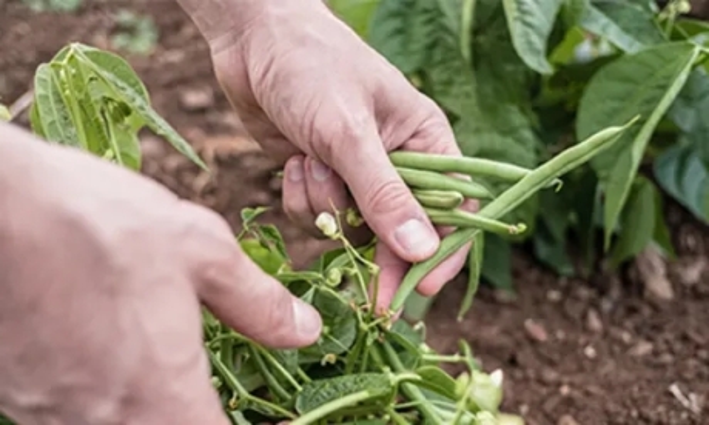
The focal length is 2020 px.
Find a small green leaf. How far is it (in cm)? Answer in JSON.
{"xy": [624, 103], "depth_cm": 107.9}
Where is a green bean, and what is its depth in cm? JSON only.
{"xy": [509, 204], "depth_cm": 88.6}
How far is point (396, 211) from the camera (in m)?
0.889
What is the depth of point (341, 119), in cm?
91.6
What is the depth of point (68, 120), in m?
0.888
